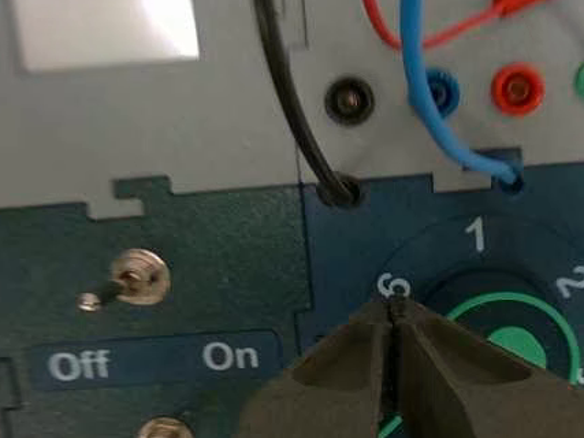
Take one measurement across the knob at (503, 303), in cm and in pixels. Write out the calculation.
True size ≈ 3.8 cm
Edge pixels: (451, 274), (577, 345)
Size in the image = √((577 - 451)² + (345 - 274)²) = 145 px
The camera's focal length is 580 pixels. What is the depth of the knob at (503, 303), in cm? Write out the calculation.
Distance = focal length × true size / size in the image = 580 × 3.8 / 145 = 15.2 cm
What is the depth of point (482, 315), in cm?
15.1
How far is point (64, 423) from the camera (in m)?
0.181
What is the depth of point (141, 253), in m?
0.168
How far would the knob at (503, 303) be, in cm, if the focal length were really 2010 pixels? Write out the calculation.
Distance = focal length × true size / size in the image = 2010 × 3.8 / 145 = 52.7 cm
